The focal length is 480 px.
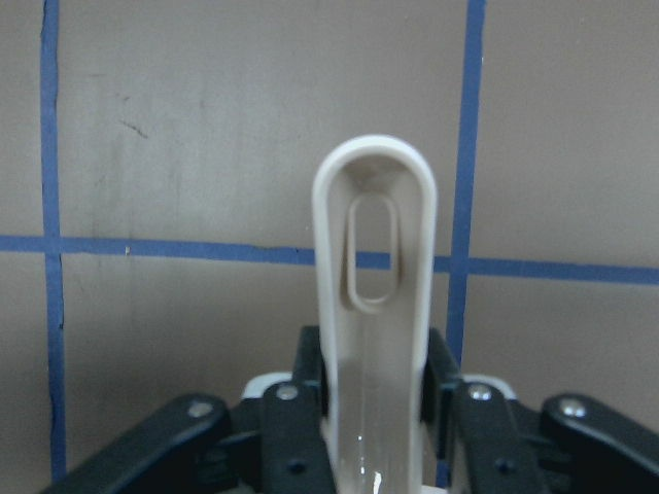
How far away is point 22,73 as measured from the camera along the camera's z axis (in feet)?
0.903

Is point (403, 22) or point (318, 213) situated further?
point (403, 22)

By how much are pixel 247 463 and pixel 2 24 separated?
300 mm

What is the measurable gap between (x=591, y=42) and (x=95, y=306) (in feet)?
1.032

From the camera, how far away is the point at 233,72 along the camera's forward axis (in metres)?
0.266

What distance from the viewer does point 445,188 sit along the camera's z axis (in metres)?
0.263

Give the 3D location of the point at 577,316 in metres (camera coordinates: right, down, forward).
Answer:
(0.134, 0.039, 0.263)

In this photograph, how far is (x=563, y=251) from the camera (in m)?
0.261

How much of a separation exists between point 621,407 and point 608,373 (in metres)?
0.021

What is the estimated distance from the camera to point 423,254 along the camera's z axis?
14.1 centimetres

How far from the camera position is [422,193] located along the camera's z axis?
0.141 meters

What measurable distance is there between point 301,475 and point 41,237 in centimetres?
26.6

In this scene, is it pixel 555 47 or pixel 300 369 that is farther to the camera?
pixel 555 47

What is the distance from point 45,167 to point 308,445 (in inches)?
10.43

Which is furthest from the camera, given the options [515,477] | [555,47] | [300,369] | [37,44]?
[37,44]

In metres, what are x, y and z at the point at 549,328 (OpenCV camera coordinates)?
(0.120, 0.047, 0.264)

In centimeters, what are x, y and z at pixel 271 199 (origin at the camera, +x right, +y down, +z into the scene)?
(-3.6, -2.6, 27.0)

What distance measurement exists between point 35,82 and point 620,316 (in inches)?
14.04

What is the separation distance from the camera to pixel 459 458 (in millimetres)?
92

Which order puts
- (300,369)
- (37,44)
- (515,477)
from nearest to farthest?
(515,477) → (300,369) → (37,44)

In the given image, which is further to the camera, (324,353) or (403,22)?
(403,22)

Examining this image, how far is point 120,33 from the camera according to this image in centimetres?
26.9

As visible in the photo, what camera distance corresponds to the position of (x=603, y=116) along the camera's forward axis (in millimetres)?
253
